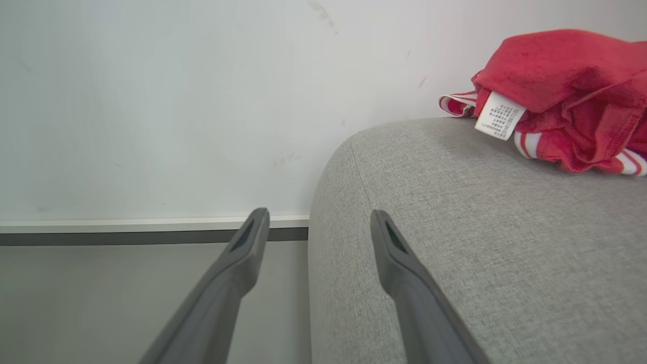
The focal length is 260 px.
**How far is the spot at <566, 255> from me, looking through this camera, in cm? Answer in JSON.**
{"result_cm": 12.6}

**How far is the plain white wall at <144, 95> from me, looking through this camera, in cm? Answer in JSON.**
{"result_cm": 39.1}

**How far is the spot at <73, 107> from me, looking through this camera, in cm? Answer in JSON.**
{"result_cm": 38.8}

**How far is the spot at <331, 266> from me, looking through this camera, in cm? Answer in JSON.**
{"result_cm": 19.8}

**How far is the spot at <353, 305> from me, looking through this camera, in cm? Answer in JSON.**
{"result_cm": 15.5}

